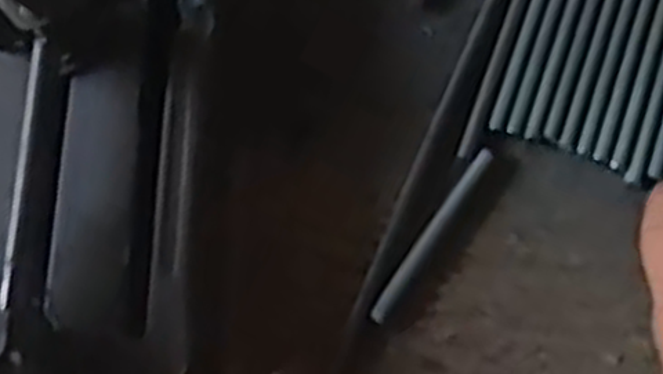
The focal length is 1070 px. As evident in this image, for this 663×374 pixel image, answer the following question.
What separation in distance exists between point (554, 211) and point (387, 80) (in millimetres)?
147

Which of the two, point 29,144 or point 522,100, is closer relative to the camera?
point 29,144

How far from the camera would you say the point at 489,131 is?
709 mm

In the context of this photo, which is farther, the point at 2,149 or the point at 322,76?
the point at 322,76

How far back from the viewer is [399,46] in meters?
0.743

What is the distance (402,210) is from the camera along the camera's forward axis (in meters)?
0.694

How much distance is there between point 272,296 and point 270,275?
0.046ft

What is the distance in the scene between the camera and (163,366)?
0.614 m

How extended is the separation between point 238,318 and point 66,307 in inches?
4.28

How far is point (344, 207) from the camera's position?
704mm

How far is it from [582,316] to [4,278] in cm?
34.8

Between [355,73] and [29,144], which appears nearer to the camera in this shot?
[29,144]

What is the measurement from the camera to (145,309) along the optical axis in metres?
0.620

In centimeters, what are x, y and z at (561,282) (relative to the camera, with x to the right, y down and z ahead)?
(14.6, 6.1, 67.8)

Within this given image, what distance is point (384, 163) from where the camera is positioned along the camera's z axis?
2.336 feet

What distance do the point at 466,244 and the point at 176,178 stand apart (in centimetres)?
18.9

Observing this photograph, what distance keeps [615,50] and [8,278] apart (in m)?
0.418

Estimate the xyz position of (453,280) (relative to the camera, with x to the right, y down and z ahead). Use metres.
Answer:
(0.078, 0.060, 0.678)

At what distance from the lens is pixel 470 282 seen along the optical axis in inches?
26.70

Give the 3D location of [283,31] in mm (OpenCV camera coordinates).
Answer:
(-33, -109, 741)

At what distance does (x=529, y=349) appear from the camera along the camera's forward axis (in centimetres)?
66.6
